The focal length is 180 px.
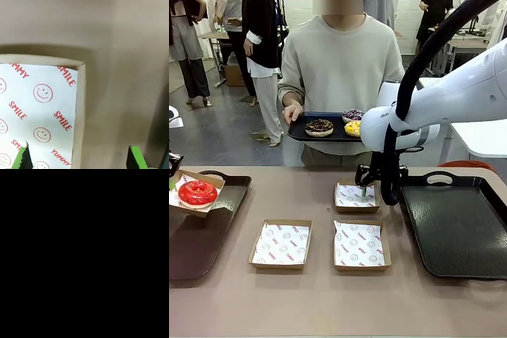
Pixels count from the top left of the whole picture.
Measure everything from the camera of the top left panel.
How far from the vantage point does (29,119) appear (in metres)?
0.16

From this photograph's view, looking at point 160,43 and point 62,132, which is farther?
point 62,132

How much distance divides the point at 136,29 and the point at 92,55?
43 mm

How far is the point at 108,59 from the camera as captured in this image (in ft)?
0.47

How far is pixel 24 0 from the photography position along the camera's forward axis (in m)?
0.13

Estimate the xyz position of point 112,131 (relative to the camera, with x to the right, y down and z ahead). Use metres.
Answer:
(0.027, 0.045, 0.164)

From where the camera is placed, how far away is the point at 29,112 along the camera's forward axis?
0.16 meters

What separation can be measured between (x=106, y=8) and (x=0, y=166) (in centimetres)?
20.1

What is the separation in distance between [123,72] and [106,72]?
0.01 meters

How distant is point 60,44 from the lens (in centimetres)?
14.3

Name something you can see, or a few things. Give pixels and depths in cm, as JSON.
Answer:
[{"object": "empty box", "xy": [12, 107], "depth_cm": 16.0}]

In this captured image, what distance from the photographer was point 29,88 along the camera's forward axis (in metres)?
0.15

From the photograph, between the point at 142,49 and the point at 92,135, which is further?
the point at 92,135

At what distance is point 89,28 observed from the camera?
0.14 metres

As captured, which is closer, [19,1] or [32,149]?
[19,1]

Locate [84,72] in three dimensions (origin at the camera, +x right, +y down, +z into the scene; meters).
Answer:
(0.000, -0.009, 0.142)

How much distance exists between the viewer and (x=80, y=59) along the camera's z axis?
0.15 metres

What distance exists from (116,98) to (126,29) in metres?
0.06
